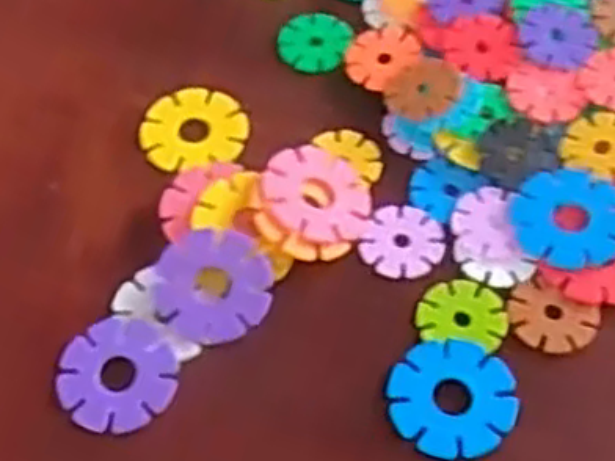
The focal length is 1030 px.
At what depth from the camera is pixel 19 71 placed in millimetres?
441

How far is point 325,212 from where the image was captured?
0.397 m

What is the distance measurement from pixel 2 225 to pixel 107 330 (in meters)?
0.067

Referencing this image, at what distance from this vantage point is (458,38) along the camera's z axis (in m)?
0.440

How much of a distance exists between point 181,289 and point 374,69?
131 mm

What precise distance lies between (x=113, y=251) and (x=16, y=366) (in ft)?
0.193

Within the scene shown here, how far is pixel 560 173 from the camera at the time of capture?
1.340 feet

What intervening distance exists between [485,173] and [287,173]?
0.079 meters

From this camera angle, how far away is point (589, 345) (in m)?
0.376

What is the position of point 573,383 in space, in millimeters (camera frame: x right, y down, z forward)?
(94, 54, 368)

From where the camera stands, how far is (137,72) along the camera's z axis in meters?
0.445

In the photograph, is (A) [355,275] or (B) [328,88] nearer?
(A) [355,275]

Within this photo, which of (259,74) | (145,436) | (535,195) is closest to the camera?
(145,436)

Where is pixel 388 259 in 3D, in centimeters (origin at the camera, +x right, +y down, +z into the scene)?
(3.1, 1.1, 39.4)

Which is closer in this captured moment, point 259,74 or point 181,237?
point 181,237

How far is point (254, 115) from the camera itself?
0.435 metres

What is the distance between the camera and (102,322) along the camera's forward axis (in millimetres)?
377

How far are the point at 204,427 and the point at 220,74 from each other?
6.47 inches

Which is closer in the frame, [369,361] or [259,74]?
[369,361]

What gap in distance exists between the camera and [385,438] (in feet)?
1.173

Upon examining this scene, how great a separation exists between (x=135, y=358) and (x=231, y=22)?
0.563ft

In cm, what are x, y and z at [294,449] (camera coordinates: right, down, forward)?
(-0.5, 7.6, 35.5)

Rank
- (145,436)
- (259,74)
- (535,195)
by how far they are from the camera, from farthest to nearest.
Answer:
(259,74) > (535,195) > (145,436)
